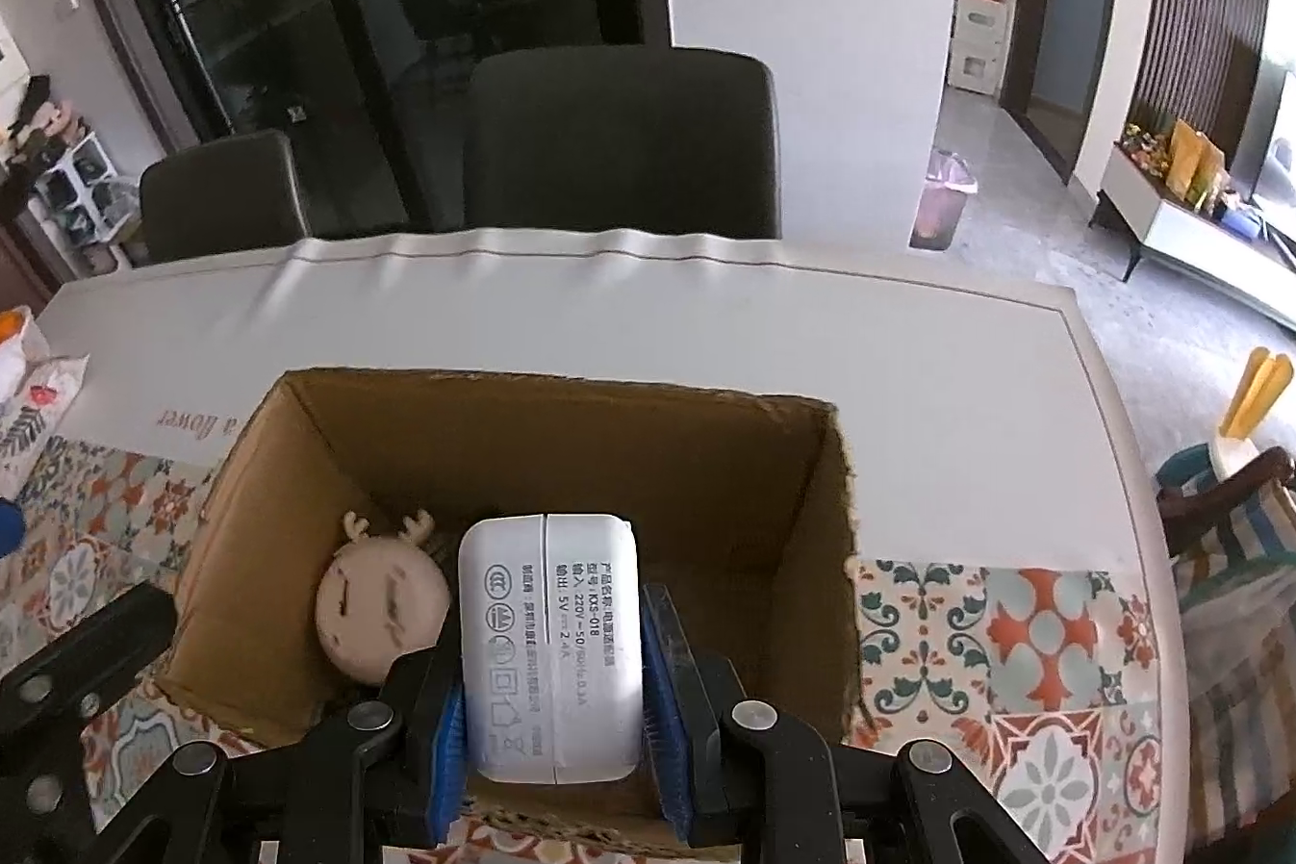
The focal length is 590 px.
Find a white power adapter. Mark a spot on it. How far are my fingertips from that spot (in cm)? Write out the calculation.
Where the fingertips would meet: pixel (564, 617), depth ~ 12.9 cm
White power adapter: pixel (547, 588), depth ~ 8.6 cm
Ahead = object depth - fingertip depth = 8.6 - 12.9 = -4.3 cm
Right of the fingertips ~ -0.3 cm
Down from the fingertips ~ -1.7 cm
Distance = sqrt(ahead**2 + right**2 + down**2) = sqrt((-4.3)**2 + (-0.3)**2 + (-1.7)**2) = 4.6 cm
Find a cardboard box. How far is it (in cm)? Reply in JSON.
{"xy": [734, 488], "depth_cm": 23.9}
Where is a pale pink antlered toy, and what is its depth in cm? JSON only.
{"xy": [382, 600], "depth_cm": 26.0}
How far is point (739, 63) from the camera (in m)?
0.517
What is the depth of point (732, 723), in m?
0.072
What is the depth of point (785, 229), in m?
1.333
